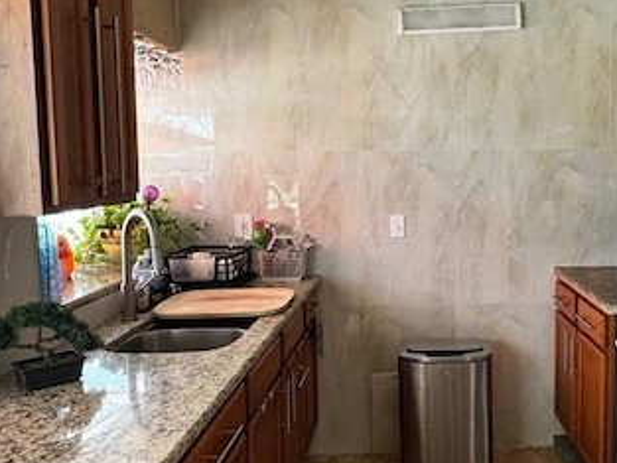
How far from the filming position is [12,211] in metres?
1.55

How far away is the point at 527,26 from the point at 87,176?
2206 millimetres

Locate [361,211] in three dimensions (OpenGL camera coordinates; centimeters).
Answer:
(29, 11, -310)

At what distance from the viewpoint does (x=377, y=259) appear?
3.12m

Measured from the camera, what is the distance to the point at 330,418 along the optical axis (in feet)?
10.7

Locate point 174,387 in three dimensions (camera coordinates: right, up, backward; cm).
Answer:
(-33, -40, -169)

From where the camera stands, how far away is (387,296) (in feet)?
10.3

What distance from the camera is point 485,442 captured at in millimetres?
2756

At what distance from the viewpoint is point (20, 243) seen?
1958 millimetres

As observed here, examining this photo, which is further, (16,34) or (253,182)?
(253,182)

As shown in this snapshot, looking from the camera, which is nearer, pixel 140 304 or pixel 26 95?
pixel 26 95

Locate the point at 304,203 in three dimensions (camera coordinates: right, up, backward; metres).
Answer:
(0.00, 0.15, -3.15)

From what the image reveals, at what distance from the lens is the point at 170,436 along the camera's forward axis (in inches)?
54.6

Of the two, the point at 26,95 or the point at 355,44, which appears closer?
the point at 26,95

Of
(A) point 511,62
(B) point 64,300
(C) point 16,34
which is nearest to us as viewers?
(C) point 16,34

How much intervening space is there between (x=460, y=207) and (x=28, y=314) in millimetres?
1977

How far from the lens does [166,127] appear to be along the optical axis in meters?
3.23

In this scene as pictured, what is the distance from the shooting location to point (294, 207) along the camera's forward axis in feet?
10.4

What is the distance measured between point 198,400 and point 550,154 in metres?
2.16

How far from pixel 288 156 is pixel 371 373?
1.20 metres

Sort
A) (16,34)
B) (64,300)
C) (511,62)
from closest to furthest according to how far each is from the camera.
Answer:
(16,34), (64,300), (511,62)

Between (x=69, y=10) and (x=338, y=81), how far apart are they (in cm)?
160

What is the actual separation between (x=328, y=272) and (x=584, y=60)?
1723 mm
